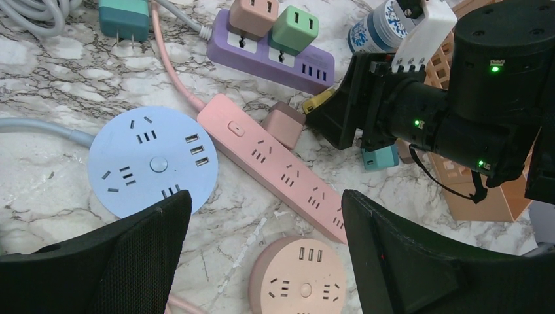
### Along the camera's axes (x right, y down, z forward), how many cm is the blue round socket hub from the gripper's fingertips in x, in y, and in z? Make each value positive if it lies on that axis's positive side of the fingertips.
[-10.5, -2.1, 10.1]

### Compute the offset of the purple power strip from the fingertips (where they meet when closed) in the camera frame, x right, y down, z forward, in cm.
[3.8, -12.7, 19.7]

